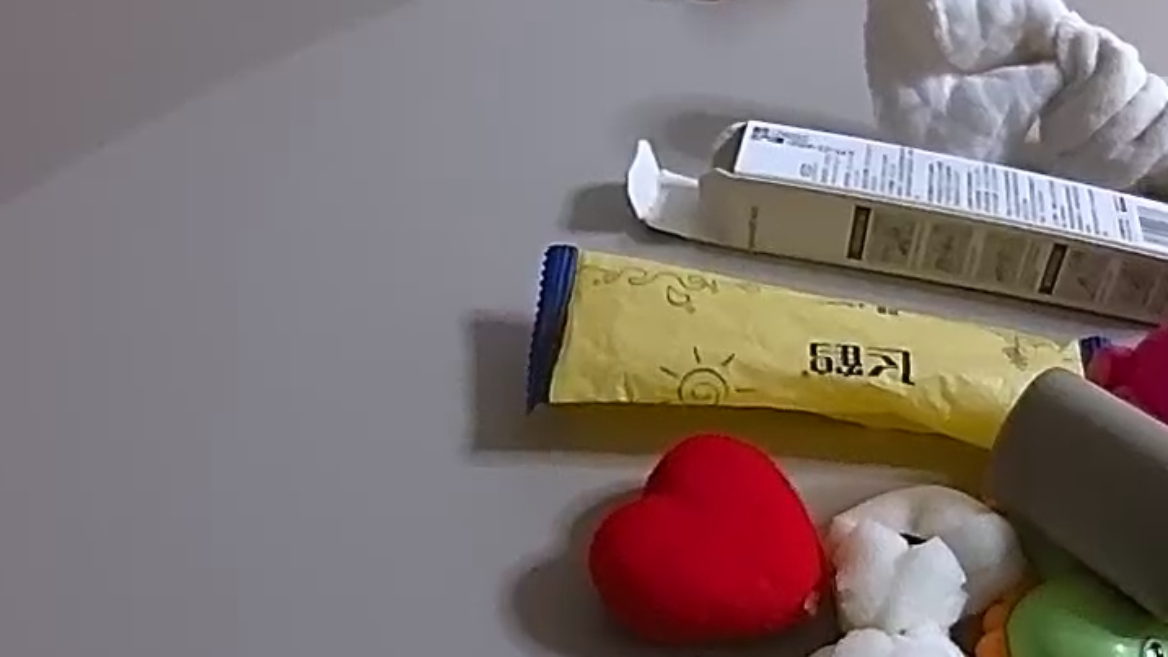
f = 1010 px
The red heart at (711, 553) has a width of 45mm.
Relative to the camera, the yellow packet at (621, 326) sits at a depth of 234mm.
